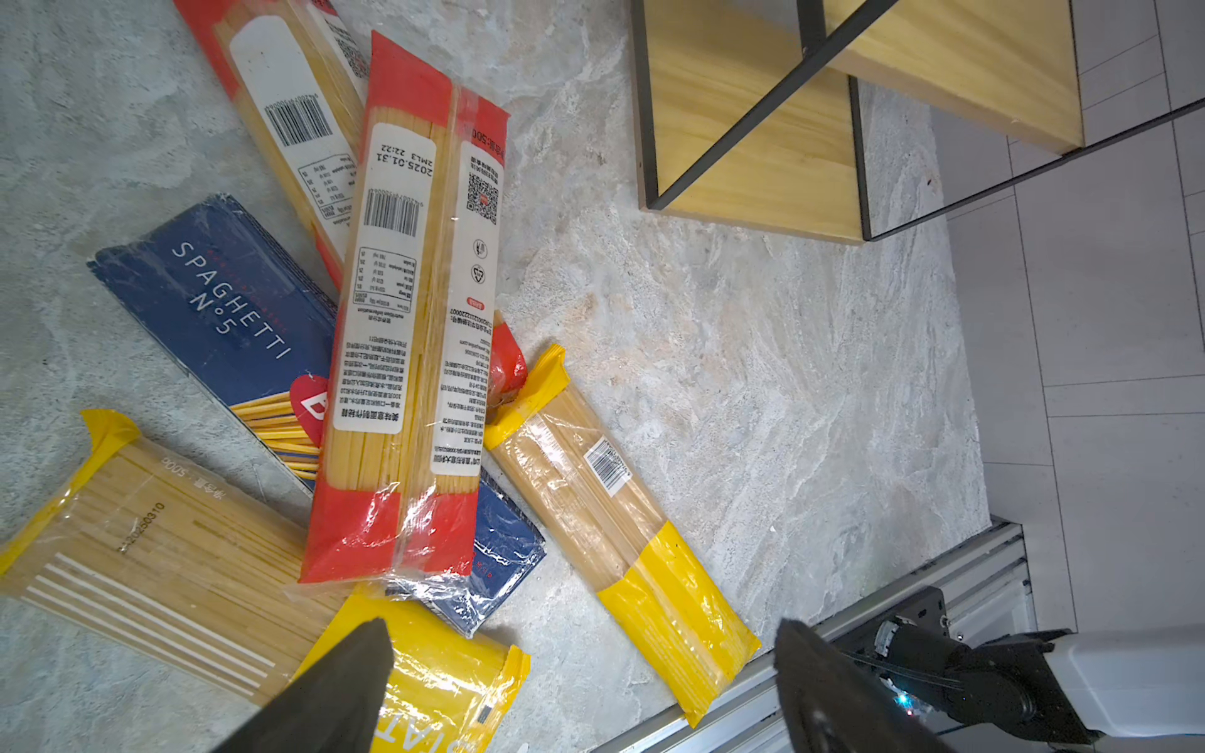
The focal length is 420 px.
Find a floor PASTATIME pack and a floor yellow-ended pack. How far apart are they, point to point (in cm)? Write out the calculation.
Floor PASTATIME pack: at (163, 575), depth ≈ 20.8 cm
Floor yellow-ended pack: at (618, 523), depth ≈ 31.6 cm
Offset across the image ≈ 23.4 cm
Depth offset = 31.6 - 20.8 = 10.8 cm
Total distance = sqrt(offset across the image^2 + depth offset^2) = sqrt(23.4^2 + 10.8^2) = 25.8 cm
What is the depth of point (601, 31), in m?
0.367
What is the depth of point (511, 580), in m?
0.275
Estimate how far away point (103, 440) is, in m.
0.203
